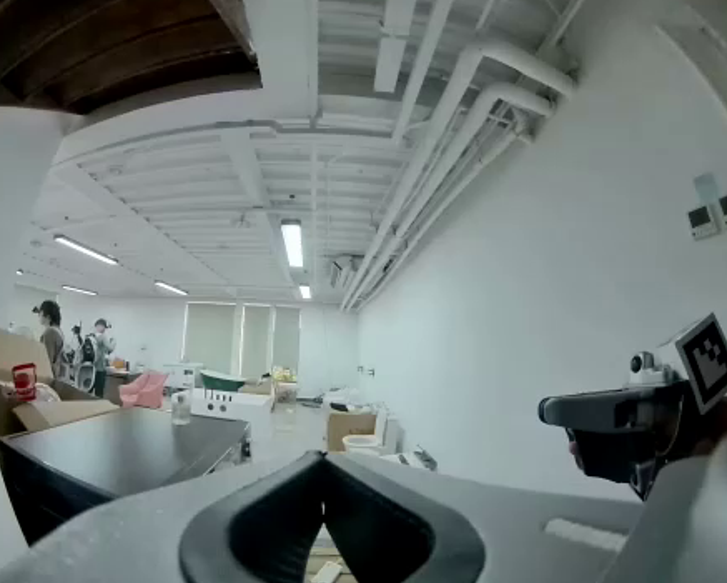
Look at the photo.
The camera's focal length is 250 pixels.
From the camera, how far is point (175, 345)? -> 4.45 m
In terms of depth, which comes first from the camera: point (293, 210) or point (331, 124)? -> Point (331, 124)
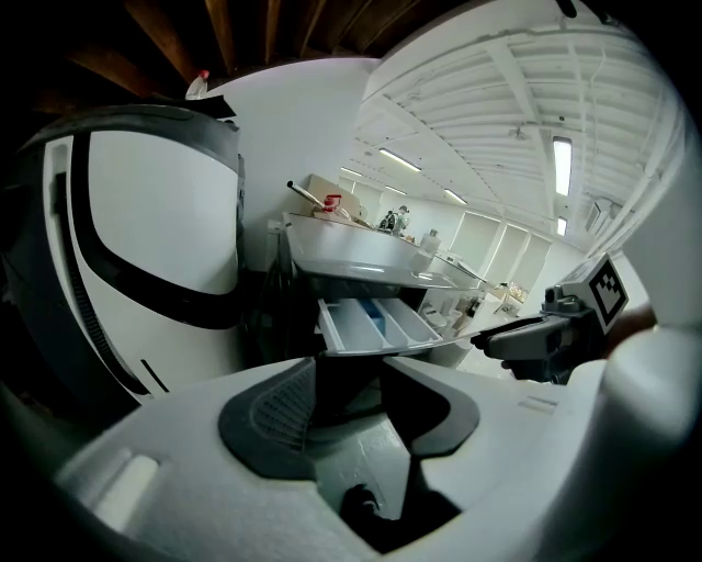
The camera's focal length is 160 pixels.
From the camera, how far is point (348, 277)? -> 0.20 m
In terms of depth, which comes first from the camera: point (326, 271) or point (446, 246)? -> Point (326, 271)
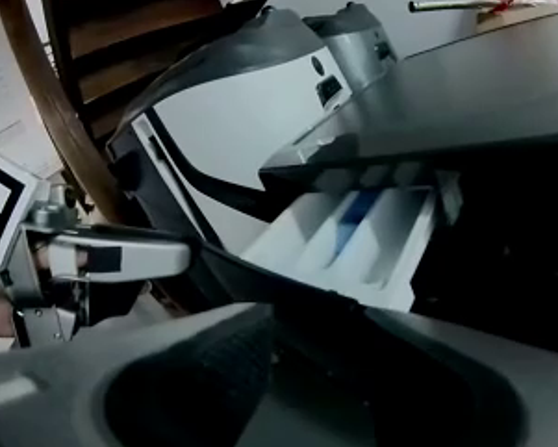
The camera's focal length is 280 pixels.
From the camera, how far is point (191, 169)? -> 0.63 m
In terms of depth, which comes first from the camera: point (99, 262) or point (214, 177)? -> Point (99, 262)
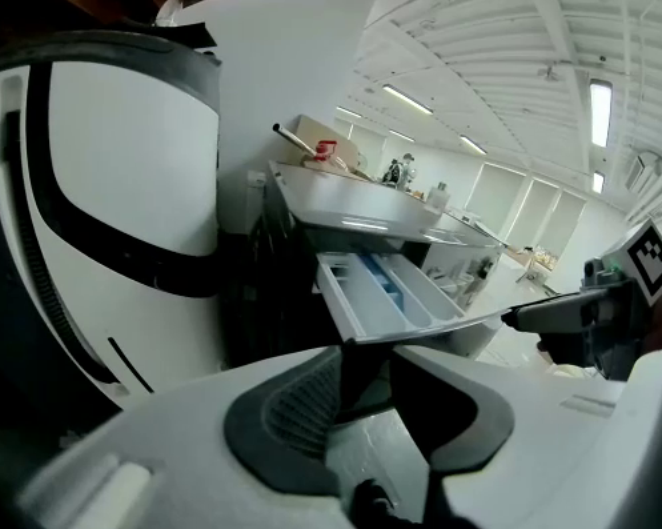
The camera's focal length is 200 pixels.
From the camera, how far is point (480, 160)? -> 4.67 m
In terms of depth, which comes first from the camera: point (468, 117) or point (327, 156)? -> Point (327, 156)
